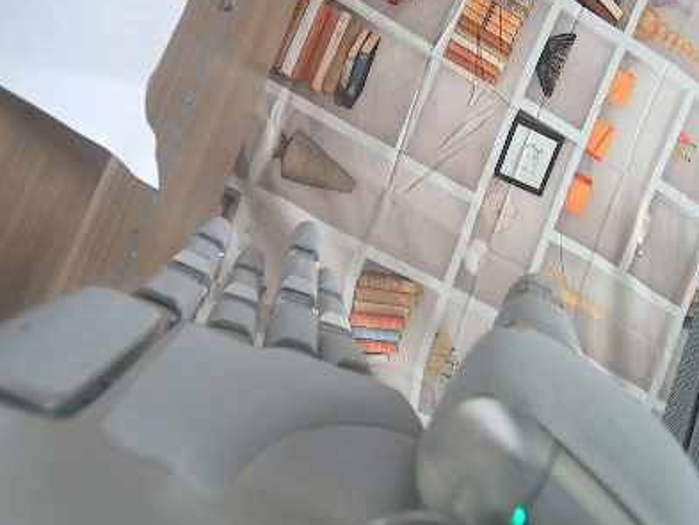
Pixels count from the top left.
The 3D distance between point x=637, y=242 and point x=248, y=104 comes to 704 mm.
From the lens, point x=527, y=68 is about 673 mm away.
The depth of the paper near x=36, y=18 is 140 mm.
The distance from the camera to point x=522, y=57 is 671 mm.
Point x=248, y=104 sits 529 mm from the camera.
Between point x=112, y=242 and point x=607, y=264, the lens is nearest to point x=112, y=242.
